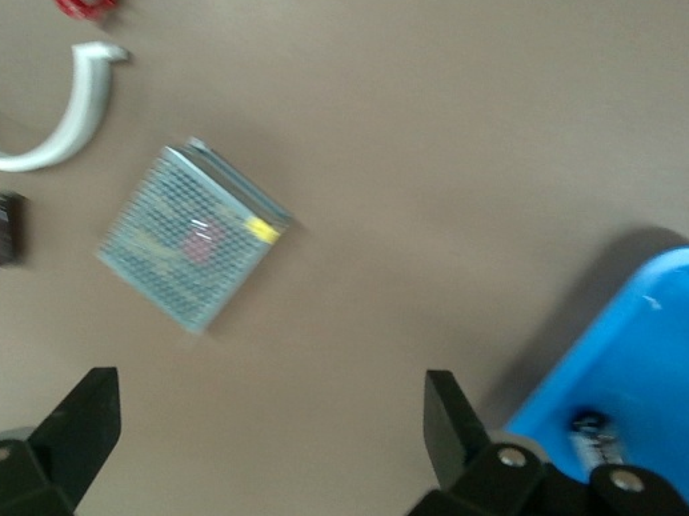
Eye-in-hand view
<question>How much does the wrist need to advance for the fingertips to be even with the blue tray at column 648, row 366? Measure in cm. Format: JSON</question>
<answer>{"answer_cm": 20}</answer>
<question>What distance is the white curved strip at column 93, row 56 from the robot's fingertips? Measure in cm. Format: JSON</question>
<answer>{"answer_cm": 32}</answer>
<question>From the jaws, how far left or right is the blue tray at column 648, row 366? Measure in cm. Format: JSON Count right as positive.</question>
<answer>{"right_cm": 26}</answer>
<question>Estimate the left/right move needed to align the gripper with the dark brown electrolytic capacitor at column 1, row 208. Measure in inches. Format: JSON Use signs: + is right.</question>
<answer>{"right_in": -10}</answer>
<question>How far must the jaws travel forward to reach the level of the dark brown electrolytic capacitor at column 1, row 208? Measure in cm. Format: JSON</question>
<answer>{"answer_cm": 28}</answer>
